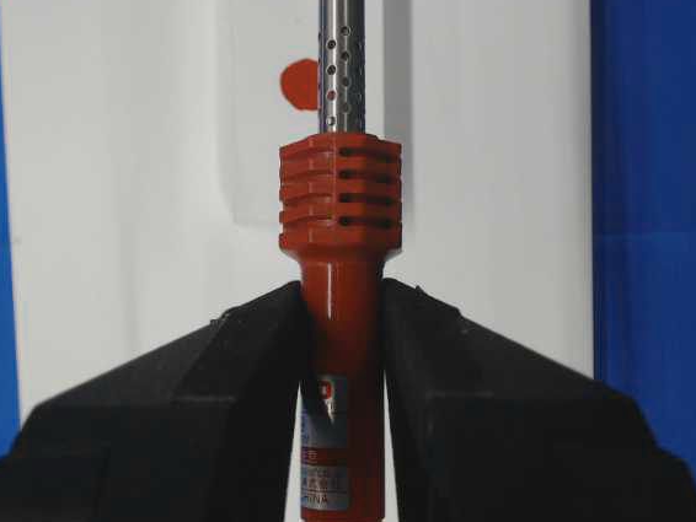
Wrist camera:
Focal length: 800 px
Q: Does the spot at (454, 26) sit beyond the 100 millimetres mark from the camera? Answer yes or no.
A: Yes
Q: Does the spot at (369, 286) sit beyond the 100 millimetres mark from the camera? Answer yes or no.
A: Yes
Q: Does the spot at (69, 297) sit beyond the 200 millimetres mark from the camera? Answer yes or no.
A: Yes
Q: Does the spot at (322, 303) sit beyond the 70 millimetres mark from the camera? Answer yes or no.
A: Yes
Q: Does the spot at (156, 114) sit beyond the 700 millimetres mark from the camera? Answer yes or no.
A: No
